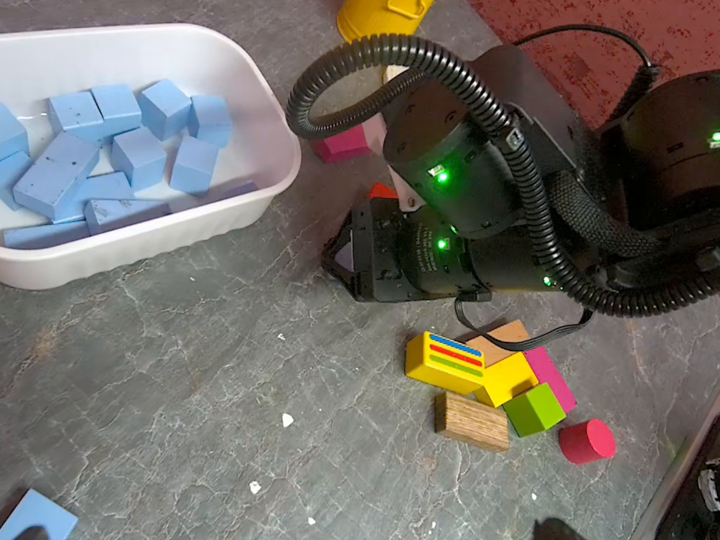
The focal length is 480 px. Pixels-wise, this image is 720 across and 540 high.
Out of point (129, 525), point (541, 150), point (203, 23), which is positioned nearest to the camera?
point (541, 150)

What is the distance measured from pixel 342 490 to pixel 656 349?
0.417 meters

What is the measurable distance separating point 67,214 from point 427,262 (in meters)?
0.247

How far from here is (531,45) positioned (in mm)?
784

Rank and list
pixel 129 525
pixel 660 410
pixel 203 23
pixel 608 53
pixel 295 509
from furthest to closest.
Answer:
pixel 608 53 > pixel 660 410 > pixel 203 23 > pixel 295 509 > pixel 129 525

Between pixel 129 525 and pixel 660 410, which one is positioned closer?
pixel 129 525

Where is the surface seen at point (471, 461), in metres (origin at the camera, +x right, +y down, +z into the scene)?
(0.085, 0.142, 0.402)

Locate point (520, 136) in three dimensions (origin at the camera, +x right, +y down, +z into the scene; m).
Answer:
(0.062, -0.050, 0.205)

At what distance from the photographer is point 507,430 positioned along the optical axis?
1.360 feet

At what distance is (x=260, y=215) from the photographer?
413mm

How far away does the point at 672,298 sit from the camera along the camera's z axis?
22.1 centimetres

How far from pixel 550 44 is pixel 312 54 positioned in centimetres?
40.7

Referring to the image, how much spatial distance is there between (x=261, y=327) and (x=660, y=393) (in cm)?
43.2

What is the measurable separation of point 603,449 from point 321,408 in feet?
0.797

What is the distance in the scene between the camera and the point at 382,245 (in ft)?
1.060

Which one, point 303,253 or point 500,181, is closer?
point 500,181

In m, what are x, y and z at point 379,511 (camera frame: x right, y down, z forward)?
(0.011, 0.159, 0.346)

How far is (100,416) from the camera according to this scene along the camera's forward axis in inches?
11.19

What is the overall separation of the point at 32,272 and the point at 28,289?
3.3cm

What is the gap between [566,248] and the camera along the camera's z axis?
244 millimetres

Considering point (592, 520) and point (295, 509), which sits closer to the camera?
point (295, 509)

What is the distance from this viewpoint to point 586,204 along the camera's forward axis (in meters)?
0.225

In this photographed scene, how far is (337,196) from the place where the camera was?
46.5cm
